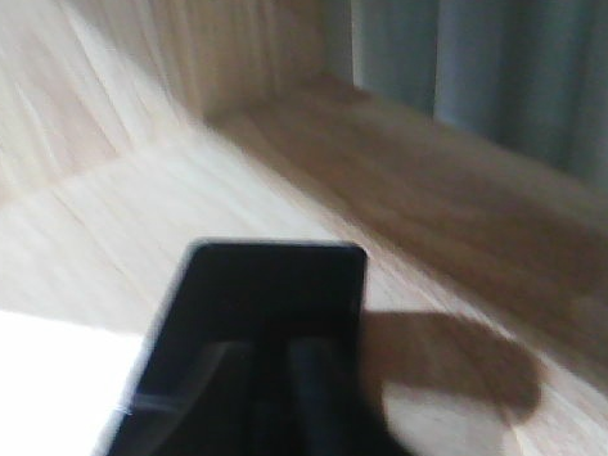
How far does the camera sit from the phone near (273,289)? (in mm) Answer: 209 mm.
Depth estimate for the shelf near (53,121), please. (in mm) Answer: 311 mm.
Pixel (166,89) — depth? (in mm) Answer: 343 mm.
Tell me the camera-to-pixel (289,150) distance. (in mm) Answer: 346 mm.
